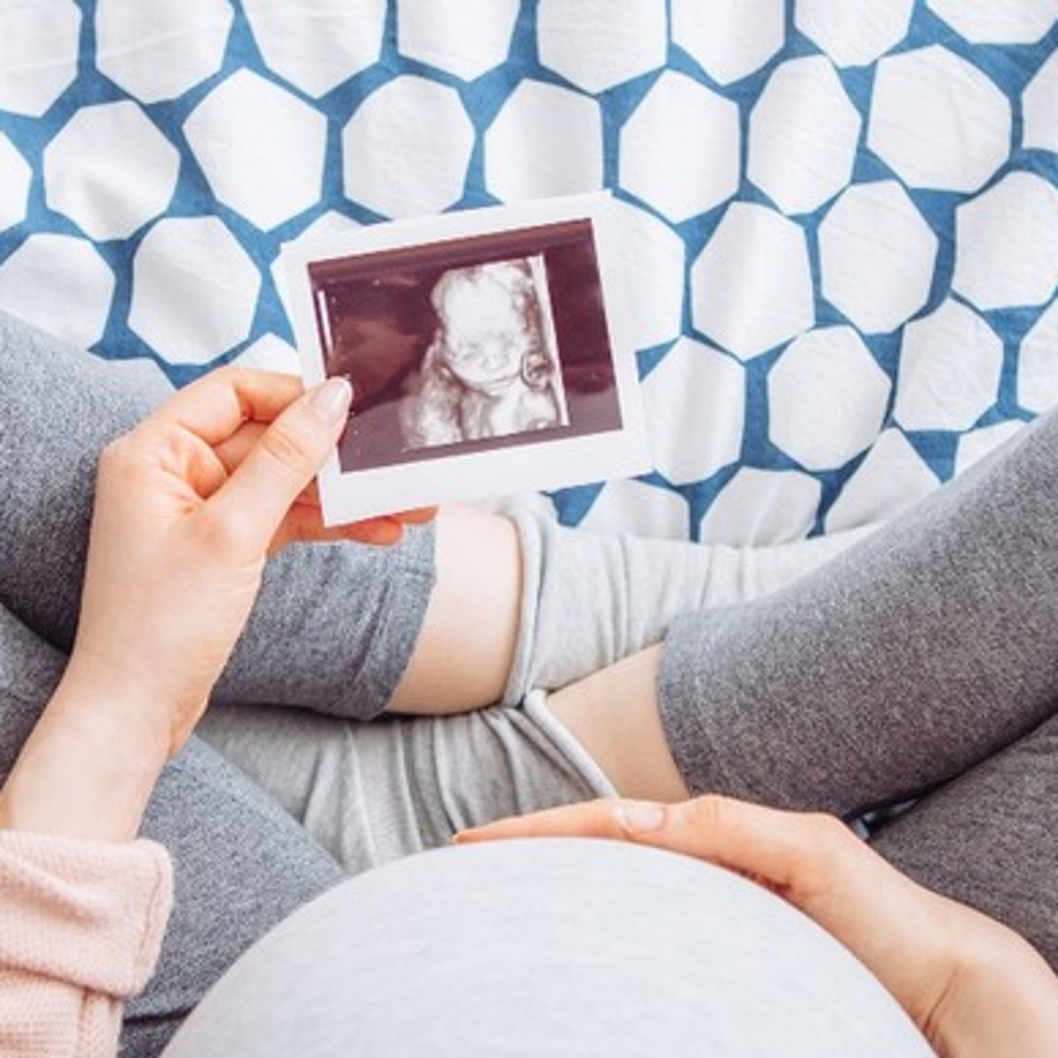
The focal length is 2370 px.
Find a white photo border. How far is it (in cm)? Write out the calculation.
Location: (494, 459)
Edges: (276, 276), (655, 459)
Apparent span = √((655 − 276)² + (459 − 276)²) = 421 px
Real span ≈ 15.1 cm
Depth = focal length × real span ÷ apparent span = 2370 × 15.1 ÷ 421 = 85.0 cm
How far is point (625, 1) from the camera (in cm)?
103.1
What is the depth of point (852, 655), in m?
0.865
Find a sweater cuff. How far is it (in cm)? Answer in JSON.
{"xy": [28, 901], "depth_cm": 75.0}
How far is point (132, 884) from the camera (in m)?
0.769
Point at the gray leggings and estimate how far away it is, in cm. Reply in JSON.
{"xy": [996, 653], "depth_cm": 84.0}
